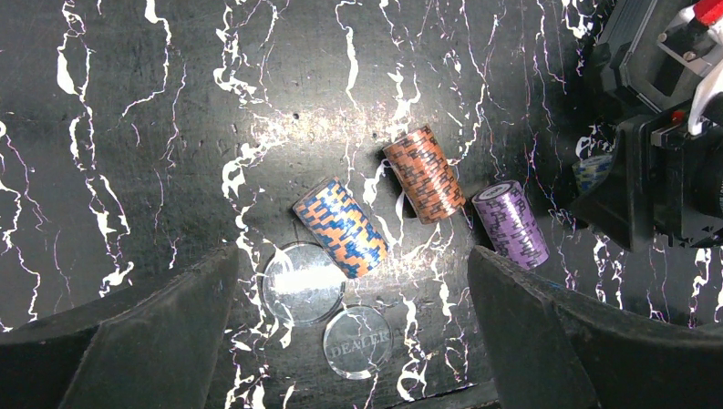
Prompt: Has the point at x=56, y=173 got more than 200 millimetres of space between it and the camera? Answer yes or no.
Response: Yes.

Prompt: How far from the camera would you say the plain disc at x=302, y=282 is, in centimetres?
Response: 30.6 centimetres from the camera.

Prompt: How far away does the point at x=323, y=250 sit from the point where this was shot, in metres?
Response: Close to 0.309 metres.

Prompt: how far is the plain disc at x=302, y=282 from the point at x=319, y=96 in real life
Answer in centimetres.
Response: Looks like 14.5 centimetres.

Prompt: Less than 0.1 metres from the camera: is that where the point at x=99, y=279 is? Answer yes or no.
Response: No.

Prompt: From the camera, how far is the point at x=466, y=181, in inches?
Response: 13.5 inches.

